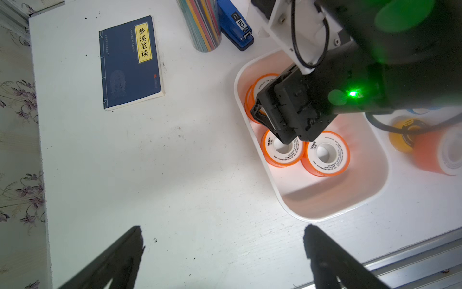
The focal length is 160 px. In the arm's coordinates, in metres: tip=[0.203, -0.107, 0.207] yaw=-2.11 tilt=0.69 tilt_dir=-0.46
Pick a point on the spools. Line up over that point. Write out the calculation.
Spools: pixel (325, 152)
Spot straight below the gripper: (236, 198)
Gap right in the image ≈ 0.158 m
Gap up in the image ≈ 0.073 m
Image right, in the arm's axes = (cos(yaw), sin(yaw)) = (cos(-2.11), sin(-2.11)) = (-0.513, -0.858)
Image up, in the arm's axes = (-sin(yaw), cos(yaw)) = (0.858, -0.513)
Move = gap right × image right + gap up × image up = 0.158 × (-0.513, -0.858) + 0.073 × (0.858, -0.513) = (-0.018, -0.173) m
Goal = tip + move = (0.203, -0.107) + (-0.018, -0.173) = (0.185, -0.280) m
Length of the move = √((-0.018)² + (-0.173)²) = 0.174 m
Lined up to begin with (within 0.02 m)? 0.174 ≥ 0.02, so no
